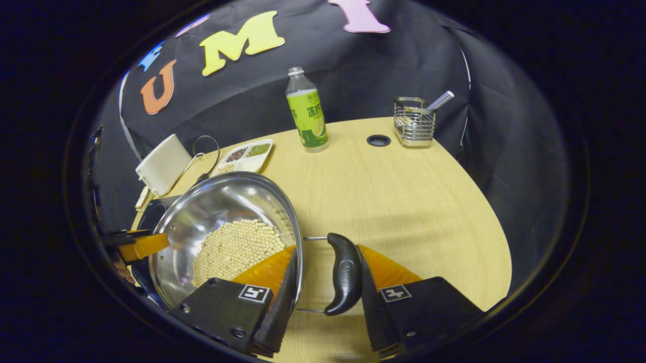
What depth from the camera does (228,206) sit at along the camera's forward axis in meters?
0.222

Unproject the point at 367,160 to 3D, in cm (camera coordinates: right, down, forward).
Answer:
(8.3, -5.6, 29.9)

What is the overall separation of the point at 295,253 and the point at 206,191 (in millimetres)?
194

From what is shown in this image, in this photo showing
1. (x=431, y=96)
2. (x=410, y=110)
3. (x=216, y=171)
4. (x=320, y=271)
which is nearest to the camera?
(x=320, y=271)

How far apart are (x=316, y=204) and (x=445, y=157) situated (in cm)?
28.1

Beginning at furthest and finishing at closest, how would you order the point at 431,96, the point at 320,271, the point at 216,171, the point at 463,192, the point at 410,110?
the point at 431,96 → the point at 216,171 → the point at 410,110 → the point at 463,192 → the point at 320,271

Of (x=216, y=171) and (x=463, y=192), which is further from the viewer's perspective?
(x=216, y=171)

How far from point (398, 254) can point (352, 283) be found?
0.097 meters

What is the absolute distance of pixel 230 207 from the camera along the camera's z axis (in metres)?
0.222

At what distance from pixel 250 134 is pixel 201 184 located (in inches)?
18.31

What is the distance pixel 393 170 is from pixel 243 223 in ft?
0.876

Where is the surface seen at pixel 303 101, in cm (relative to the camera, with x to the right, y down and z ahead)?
(-3.9, -17.9, 26.3)

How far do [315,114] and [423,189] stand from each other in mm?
249

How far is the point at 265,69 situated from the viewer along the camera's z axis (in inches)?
15.90

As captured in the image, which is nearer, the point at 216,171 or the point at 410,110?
the point at 410,110

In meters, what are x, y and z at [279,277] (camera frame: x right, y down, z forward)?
(-0.030, 0.069, 0.089)

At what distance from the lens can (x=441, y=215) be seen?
17.9 cm

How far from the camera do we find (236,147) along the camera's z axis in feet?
1.427

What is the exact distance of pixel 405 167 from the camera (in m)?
0.263

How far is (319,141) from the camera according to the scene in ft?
1.100

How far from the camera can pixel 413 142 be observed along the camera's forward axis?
28.7 centimetres

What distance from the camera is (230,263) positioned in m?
0.173

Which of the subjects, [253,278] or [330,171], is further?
[330,171]
